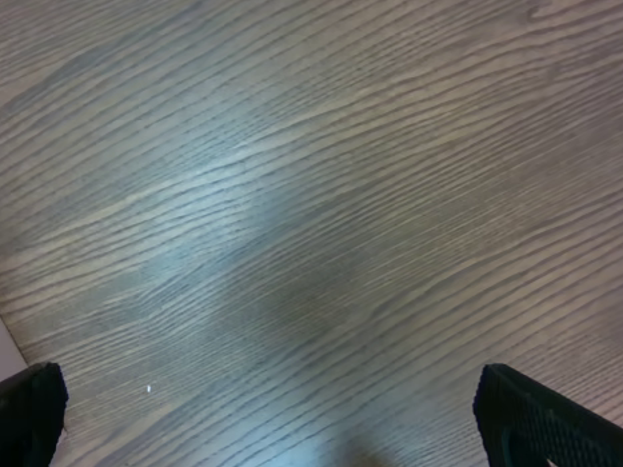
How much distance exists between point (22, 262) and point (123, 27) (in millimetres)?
204

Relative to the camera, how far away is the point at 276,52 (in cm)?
34.8

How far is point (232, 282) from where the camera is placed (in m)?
0.343

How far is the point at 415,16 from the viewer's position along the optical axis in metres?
0.364

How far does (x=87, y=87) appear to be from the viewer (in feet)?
1.067

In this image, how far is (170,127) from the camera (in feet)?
1.100

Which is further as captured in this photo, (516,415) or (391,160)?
(391,160)

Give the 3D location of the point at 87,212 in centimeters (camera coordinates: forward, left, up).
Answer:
(32.6, 17.8, 1.6)

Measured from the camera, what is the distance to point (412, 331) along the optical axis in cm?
36.4

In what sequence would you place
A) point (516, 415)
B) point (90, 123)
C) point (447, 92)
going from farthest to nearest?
point (447, 92)
point (90, 123)
point (516, 415)

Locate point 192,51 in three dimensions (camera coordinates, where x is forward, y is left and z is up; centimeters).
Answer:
(33.8, 9.6, 14.7)

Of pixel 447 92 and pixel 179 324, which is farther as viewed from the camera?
pixel 447 92

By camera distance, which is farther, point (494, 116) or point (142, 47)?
point (494, 116)

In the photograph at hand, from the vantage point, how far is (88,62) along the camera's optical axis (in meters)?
0.325

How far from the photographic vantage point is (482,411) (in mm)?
98

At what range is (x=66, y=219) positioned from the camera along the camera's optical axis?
32.3 centimetres

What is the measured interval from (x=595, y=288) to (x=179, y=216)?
1.146ft

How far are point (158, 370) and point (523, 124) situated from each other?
0.360m

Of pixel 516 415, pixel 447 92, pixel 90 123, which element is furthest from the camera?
pixel 447 92

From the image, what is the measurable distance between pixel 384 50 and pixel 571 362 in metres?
0.301

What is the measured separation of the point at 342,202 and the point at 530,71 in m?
0.192

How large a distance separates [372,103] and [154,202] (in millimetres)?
194

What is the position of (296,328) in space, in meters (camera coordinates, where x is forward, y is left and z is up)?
(0.350, 0.013, -0.077)
